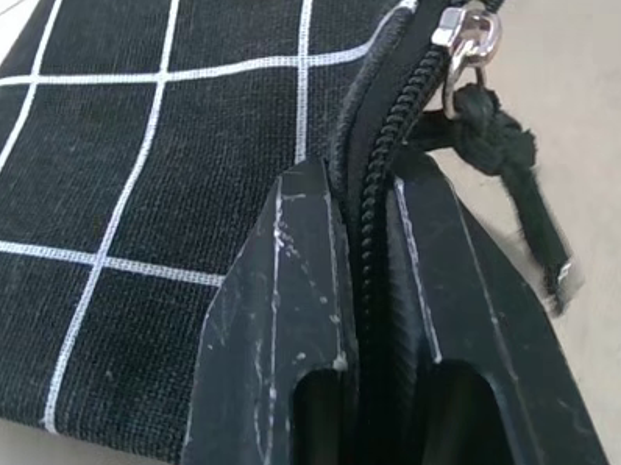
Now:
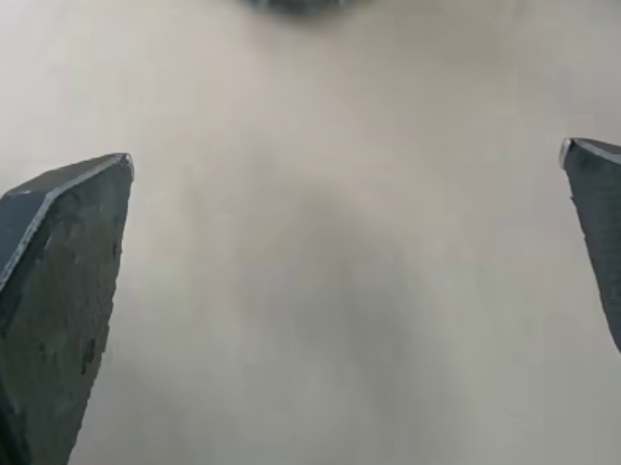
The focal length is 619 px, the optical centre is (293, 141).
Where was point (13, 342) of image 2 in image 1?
on the gripper
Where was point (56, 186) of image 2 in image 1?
on the gripper
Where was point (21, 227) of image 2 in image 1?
on the gripper
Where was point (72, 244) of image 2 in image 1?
on the gripper
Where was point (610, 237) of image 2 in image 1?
on the gripper
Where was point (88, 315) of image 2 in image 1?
on the gripper
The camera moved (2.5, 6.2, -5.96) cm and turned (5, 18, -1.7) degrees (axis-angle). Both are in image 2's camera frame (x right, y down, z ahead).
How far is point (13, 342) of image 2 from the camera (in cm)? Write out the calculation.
Match in image 1: it moves with the camera, so can't triangulate
Depth by eye ~ 6.1 cm
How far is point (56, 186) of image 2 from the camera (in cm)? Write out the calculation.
Match in image 1: it moves with the camera, so can't triangulate
Depth by eye ~ 7.4 cm
